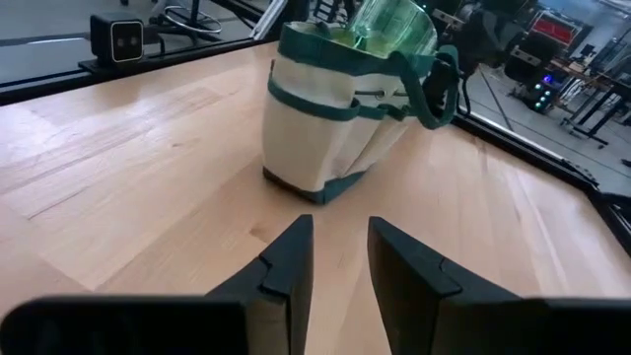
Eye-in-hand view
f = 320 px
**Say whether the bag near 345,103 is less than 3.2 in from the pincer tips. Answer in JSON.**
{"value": false}

